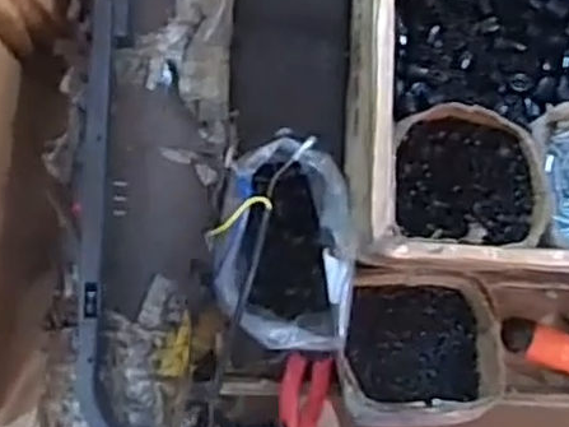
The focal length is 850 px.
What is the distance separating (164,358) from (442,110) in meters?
0.348

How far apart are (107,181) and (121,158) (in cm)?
4.4

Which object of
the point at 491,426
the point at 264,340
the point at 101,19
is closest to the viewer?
the point at 101,19

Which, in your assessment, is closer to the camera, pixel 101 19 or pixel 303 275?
pixel 101 19

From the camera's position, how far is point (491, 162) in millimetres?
822

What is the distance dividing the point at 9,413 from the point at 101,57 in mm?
392

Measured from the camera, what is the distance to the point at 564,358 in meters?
0.874

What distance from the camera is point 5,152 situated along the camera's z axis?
0.703m

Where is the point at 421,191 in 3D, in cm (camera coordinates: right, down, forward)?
(13.5, -2.1, 82.3)

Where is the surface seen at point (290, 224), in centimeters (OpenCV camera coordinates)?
(0.7, 1.2, 84.7)

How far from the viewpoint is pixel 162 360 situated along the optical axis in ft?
2.209

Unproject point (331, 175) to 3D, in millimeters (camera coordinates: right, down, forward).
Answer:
(43, -35, 773)

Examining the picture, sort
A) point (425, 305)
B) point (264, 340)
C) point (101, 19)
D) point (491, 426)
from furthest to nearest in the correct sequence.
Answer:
point (491, 426)
point (425, 305)
point (264, 340)
point (101, 19)

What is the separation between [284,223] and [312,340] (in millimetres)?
125

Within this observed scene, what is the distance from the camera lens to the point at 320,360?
0.858 meters

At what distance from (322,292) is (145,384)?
22.3 cm

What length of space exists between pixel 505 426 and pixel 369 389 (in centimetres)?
85.0

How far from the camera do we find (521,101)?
2.804ft

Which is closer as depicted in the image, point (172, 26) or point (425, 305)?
point (172, 26)

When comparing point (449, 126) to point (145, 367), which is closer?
point (145, 367)

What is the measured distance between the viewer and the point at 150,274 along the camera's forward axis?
669 mm

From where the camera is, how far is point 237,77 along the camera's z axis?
3.093 ft

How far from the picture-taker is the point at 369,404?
79.5 cm
